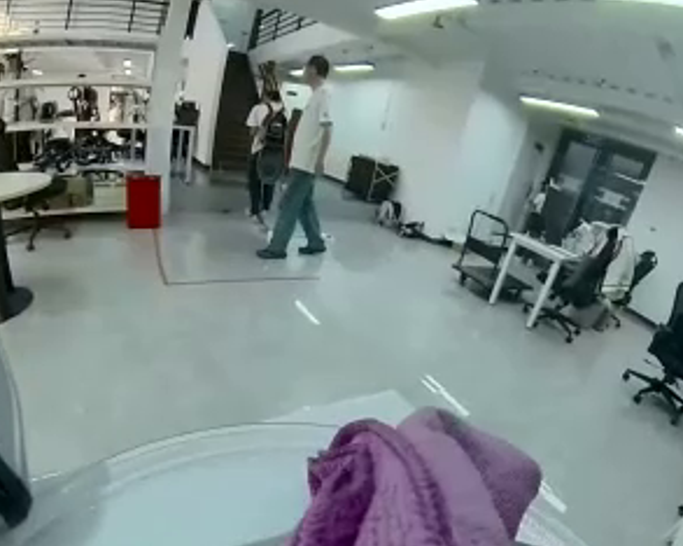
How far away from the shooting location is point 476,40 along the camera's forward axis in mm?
4026

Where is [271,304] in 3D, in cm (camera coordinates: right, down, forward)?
(-51.5, 22.2, 257.9)

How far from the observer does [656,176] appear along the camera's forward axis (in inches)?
166.03

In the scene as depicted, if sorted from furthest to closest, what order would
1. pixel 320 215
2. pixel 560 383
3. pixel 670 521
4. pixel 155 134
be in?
pixel 320 215
pixel 155 134
pixel 560 383
pixel 670 521

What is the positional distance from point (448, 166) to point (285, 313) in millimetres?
3724

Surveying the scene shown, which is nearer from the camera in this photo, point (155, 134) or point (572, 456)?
point (572, 456)

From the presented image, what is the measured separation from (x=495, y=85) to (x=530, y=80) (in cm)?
56.7

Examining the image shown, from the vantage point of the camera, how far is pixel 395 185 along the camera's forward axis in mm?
5887

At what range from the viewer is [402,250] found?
4597mm

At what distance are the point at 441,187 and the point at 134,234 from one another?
13.328 feet

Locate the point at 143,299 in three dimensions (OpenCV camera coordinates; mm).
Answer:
(-1366, 141, 2309)

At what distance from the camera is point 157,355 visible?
70.83 inches

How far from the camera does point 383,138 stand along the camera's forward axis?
598.7 centimetres

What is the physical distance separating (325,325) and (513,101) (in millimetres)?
4743

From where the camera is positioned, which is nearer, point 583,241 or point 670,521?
point 670,521

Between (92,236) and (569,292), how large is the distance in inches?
181.85

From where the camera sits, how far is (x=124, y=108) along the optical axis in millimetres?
3542

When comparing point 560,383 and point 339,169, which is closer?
point 560,383

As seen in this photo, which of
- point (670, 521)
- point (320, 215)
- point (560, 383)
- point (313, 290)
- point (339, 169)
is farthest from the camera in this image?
point (339, 169)

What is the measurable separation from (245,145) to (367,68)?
2469 mm

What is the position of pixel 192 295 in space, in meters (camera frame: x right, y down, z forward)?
(-1.081, 0.134, 2.498)

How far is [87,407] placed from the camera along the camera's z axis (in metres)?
1.368

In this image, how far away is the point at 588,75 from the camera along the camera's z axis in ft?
11.983
